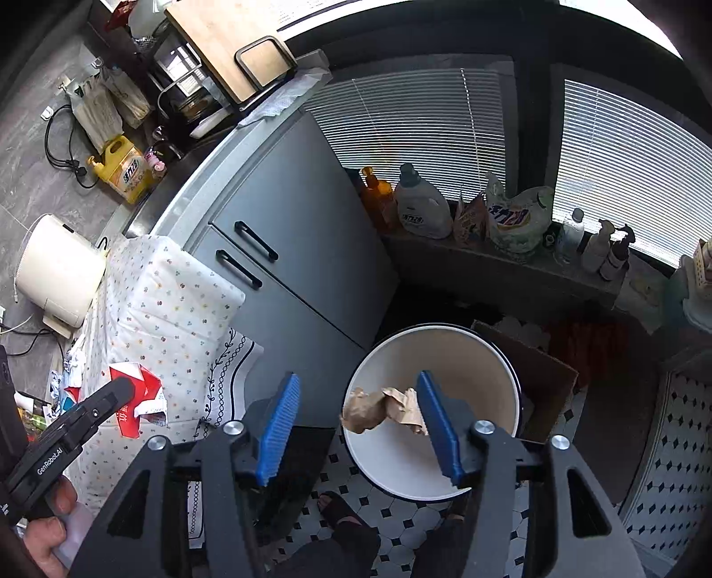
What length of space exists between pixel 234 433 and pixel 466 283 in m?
0.943

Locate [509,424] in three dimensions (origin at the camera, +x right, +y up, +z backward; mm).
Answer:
(191, -148, -277)

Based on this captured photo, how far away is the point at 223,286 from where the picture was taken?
403 mm

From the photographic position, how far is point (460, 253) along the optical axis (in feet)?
2.489

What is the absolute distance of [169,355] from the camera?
1.153 feet

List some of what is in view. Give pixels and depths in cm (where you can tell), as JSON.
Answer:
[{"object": "cardboard box", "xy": [542, 373], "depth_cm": 54.1}, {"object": "flowered cloth", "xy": [177, 311], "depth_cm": 35.7}, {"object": "crumpled brown paper", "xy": [382, 407]}, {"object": "bin", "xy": [498, 355], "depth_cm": 30.7}]

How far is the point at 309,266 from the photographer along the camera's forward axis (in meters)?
0.637

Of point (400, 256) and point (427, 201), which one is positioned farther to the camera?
point (400, 256)

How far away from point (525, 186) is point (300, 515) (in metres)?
1.442

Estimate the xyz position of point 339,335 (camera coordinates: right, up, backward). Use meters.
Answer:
(-0.050, -0.092, -0.834)

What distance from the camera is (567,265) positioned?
59.6 cm

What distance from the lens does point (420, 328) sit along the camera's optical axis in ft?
1.210

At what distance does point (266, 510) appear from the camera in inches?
26.20

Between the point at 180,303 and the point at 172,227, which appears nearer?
the point at 172,227

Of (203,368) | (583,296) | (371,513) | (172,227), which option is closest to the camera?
(172,227)

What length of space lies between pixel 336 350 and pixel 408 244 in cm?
40.3

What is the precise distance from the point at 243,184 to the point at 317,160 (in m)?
0.200

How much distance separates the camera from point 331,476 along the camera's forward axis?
0.961 m
